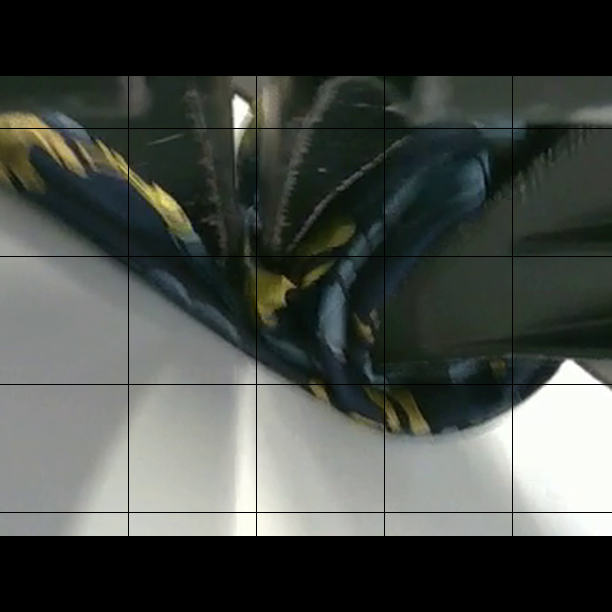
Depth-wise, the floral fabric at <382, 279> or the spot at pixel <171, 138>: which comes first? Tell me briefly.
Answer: the spot at pixel <171, 138>
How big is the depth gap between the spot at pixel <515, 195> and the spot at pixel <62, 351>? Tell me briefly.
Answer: by 3.1 cm
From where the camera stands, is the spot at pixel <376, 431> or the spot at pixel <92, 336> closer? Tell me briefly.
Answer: The spot at pixel <92, 336>.
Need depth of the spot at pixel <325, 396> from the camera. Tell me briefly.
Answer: Looks like 15.4 cm.
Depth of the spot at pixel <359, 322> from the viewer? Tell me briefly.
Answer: 15.4 cm from the camera.
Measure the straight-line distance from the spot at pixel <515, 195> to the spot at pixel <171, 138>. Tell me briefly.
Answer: Best guess: 7.5 cm.
